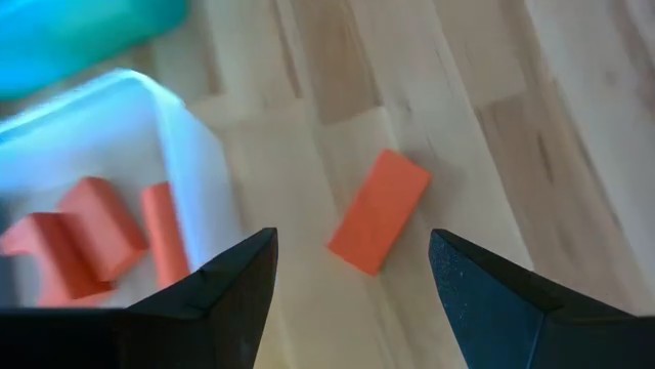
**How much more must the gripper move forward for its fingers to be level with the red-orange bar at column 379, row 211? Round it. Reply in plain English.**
Roughly 6cm.

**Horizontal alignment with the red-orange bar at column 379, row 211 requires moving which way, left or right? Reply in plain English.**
The answer is right.

